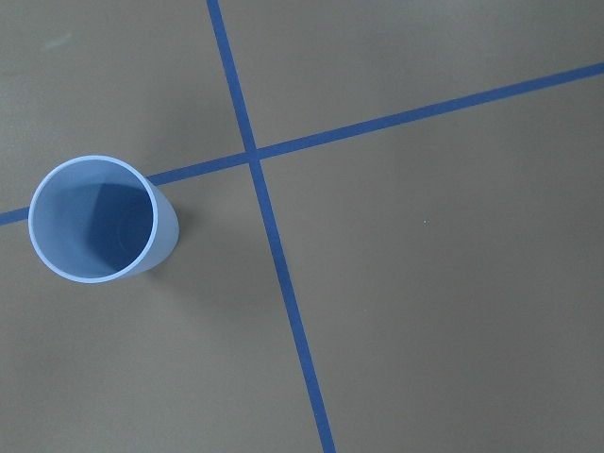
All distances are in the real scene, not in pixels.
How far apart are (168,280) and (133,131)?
13.3cm

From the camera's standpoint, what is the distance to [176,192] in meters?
0.378

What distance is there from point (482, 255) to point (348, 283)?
12.0 centimetres

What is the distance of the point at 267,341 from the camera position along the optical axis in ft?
1.217

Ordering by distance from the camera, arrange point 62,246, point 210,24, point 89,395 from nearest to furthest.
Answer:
1. point 62,246
2. point 89,395
3. point 210,24

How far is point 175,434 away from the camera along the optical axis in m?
0.363

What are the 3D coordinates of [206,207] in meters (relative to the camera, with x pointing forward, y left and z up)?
(0.378, 0.083, 0.019)

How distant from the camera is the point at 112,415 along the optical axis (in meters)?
0.362

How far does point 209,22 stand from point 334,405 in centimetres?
35.0

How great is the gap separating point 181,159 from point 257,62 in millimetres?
109

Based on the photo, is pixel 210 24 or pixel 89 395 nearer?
pixel 89 395

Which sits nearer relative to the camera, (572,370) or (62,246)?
(62,246)

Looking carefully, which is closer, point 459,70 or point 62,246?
point 62,246

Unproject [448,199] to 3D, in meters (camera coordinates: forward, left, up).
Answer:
(0.385, -0.128, 0.026)

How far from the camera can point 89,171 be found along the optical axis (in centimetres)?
28.9

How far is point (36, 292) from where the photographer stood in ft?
1.206

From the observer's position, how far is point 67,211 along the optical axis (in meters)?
0.305

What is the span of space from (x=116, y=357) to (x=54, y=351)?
0.052 meters

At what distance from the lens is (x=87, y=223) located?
0.332 metres

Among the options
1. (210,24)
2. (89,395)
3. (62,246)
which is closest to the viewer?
(62,246)

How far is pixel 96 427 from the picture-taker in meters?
0.361

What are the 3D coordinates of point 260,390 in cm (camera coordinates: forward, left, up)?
(36.8, 3.5, -13.5)

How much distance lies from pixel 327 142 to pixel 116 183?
175 millimetres
